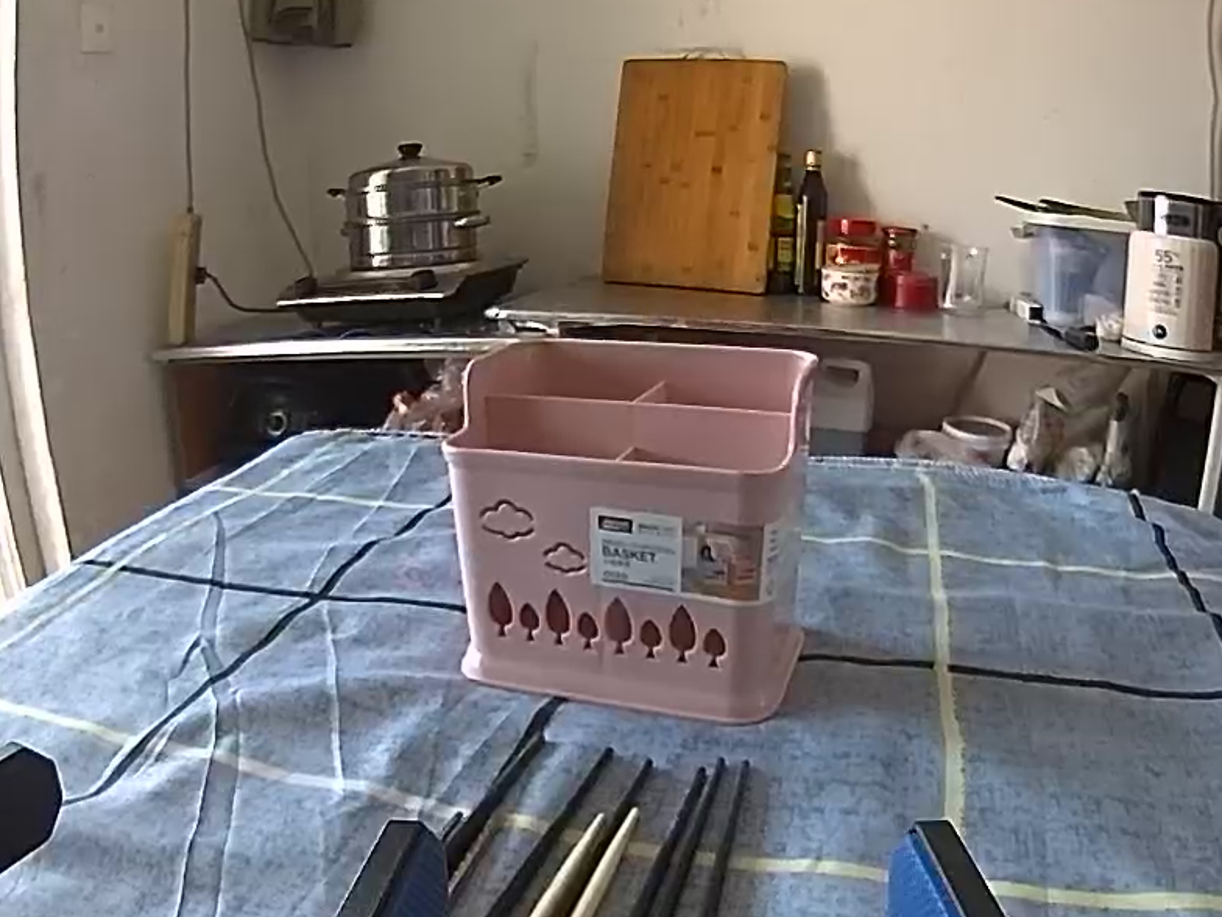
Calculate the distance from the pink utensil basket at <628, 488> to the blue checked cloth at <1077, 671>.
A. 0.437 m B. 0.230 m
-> B.
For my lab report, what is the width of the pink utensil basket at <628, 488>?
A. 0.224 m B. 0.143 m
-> B.
